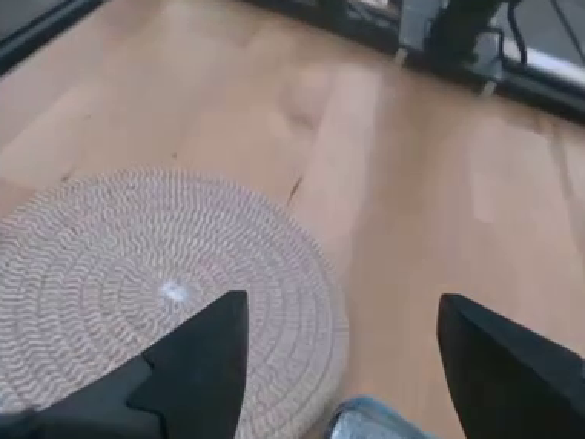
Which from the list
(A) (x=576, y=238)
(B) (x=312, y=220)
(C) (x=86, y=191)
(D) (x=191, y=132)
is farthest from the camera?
(A) (x=576, y=238)

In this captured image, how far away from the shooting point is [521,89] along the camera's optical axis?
1.887ft

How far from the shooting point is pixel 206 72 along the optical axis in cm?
44.7

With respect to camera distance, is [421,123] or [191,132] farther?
[421,123]

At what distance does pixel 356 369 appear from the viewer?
271 mm

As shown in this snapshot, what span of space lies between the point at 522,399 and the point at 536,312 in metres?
0.303

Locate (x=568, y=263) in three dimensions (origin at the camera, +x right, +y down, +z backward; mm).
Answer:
(220, 35, -391)

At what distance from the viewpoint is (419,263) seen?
34.5 cm

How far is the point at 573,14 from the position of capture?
3.923 meters

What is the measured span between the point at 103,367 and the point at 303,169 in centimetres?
21.2

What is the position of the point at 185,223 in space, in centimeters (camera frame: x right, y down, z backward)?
(-6.5, 0.3, -30.4)

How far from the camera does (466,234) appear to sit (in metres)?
0.382

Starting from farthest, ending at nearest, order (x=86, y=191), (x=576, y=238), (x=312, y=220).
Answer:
1. (x=576, y=238)
2. (x=312, y=220)
3. (x=86, y=191)

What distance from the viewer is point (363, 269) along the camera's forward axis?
32.6 centimetres

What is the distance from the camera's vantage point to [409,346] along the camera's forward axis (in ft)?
0.957

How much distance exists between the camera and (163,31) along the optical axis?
1.583ft

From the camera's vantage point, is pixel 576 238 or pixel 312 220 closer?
pixel 312 220

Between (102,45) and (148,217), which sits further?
(102,45)

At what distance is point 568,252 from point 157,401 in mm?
417

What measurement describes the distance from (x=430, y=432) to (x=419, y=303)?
0.086 metres

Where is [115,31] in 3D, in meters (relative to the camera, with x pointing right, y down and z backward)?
(-0.160, -0.170, -0.460)

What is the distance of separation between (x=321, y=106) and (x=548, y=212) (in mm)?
222

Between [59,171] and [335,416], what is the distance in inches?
8.89
